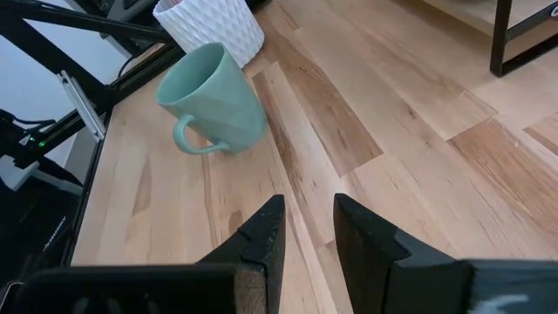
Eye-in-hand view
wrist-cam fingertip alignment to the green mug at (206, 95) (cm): 8.4 to the left, then 1.8 up
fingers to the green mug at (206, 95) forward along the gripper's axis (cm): 17.2
